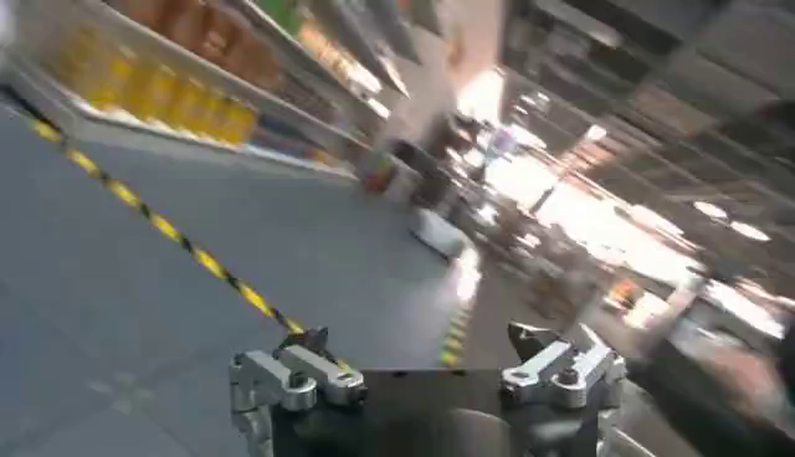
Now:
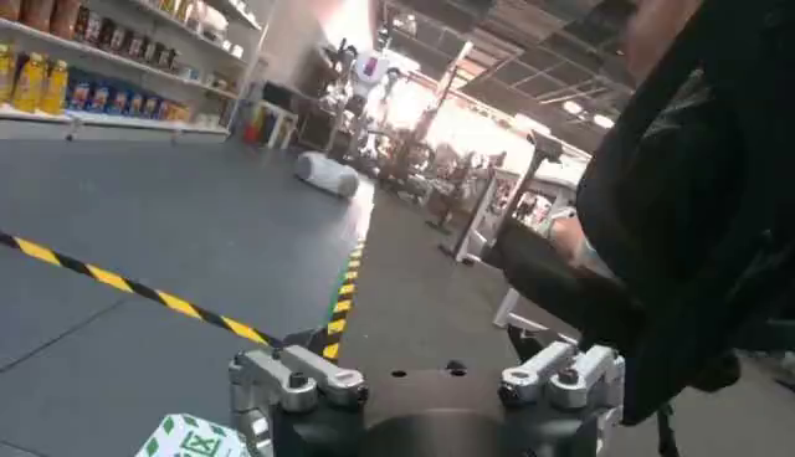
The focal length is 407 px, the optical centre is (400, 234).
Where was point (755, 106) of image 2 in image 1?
out of view
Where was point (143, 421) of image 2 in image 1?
out of view
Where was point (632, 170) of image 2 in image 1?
out of view
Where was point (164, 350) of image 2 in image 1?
hidden
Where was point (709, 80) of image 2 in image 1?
out of view
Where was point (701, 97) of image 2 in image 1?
out of view
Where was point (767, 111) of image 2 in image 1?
out of view
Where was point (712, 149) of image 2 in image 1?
out of view
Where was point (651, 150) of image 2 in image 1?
out of view
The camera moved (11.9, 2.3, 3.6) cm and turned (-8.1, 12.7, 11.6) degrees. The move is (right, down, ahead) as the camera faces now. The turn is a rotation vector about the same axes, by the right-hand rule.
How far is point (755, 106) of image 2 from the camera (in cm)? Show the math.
In image 1: out of view, so can't triangulate
Estimated depth ≈ 45.2 cm
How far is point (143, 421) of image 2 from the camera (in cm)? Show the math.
In image 1: out of view, so can't triangulate
Estimated depth ≈ 61.8 cm
